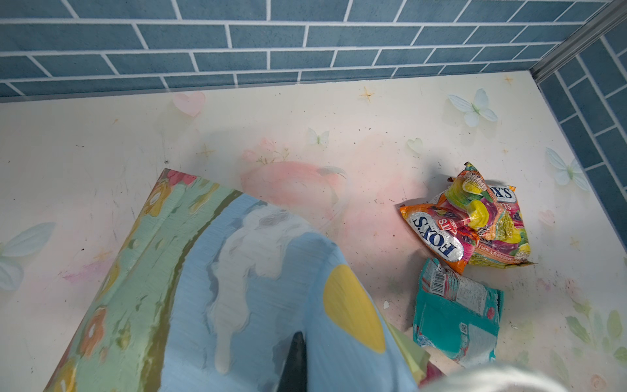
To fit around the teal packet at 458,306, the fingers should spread 14 cm.
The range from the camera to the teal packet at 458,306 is 32 cm.
